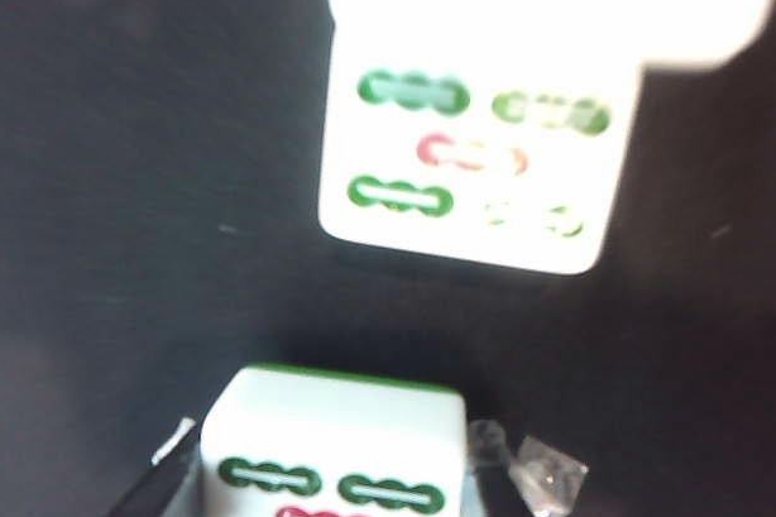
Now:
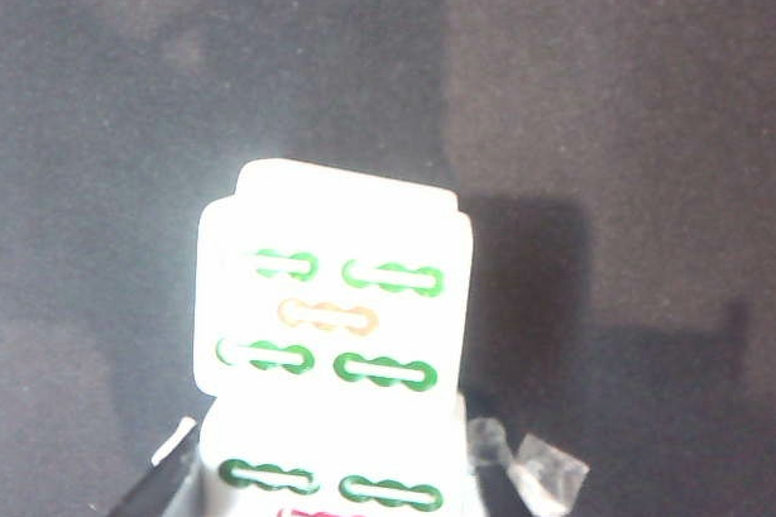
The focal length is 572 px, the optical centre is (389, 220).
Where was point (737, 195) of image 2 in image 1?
out of view
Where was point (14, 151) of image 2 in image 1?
out of view
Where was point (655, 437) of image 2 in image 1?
out of view
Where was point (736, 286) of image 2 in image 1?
out of view
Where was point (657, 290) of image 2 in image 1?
out of view
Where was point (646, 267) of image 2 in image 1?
out of view
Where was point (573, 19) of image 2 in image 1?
out of view
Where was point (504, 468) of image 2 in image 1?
on the gripper
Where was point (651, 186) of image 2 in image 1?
out of view
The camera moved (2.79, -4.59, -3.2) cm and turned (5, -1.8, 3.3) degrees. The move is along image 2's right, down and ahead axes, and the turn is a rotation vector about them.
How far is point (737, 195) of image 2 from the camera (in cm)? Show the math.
In image 1: out of view, so can't triangulate
Depth ≈ 12.2 cm
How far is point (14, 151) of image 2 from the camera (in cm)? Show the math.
In image 1: out of view, so can't triangulate
Depth ≈ 14.1 cm
